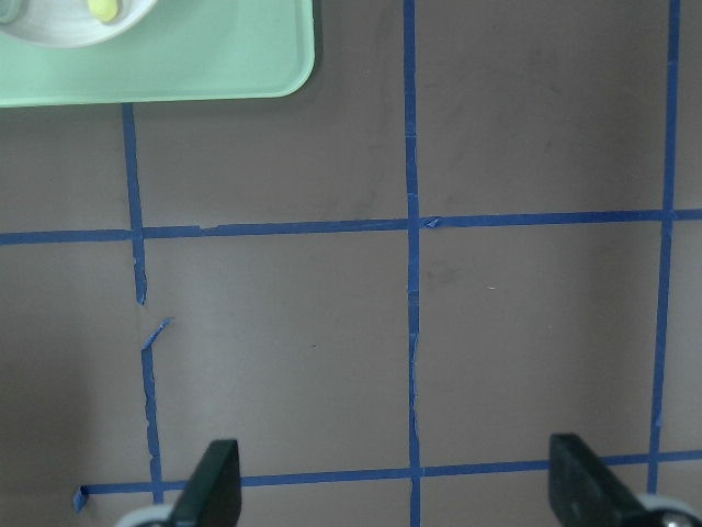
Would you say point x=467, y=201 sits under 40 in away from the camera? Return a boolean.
True

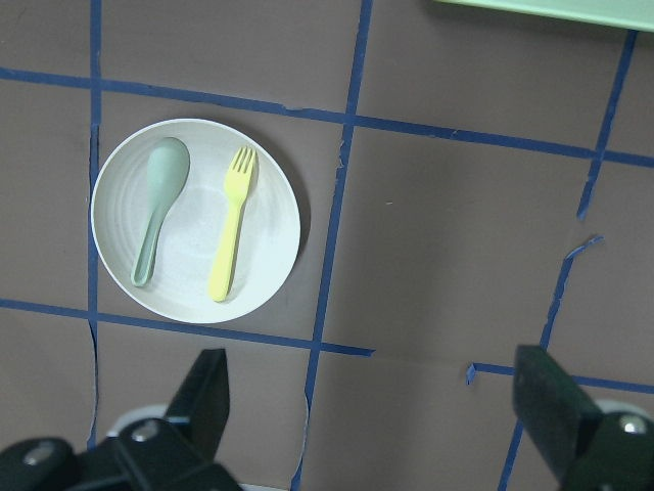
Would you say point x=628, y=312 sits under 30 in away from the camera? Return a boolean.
True

